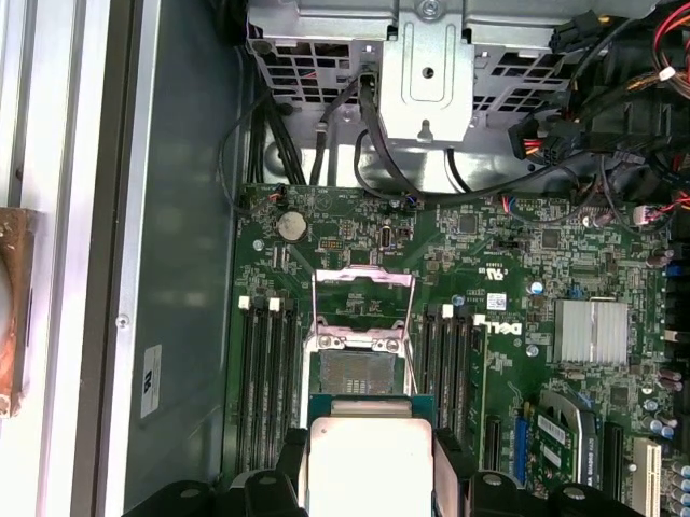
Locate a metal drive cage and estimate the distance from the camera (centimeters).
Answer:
[431, 66], 22.1 centimeters

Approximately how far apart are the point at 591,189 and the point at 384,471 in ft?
0.80

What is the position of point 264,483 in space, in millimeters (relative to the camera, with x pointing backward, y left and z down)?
(-100, 19, 52)

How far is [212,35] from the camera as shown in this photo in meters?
0.23

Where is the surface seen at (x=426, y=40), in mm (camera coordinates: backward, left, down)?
(-222, -43, -117)

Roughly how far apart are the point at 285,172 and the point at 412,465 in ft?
0.76

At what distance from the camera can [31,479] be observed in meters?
0.32

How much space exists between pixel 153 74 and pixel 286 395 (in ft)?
0.71

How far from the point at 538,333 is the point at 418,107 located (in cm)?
17.8

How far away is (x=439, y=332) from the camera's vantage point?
29.3 cm

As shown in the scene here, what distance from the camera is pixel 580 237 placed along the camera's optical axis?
297mm

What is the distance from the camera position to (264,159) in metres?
0.32

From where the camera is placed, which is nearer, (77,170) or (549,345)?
(549,345)

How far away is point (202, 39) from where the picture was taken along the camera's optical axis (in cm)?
21.6

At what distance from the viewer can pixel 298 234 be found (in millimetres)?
297

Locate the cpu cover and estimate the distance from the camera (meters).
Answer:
(362, 301), 0.299 meters

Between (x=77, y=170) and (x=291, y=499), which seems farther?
(x=77, y=170)

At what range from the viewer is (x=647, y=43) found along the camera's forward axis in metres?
0.22

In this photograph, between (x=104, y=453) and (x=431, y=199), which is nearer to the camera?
(x=104, y=453)
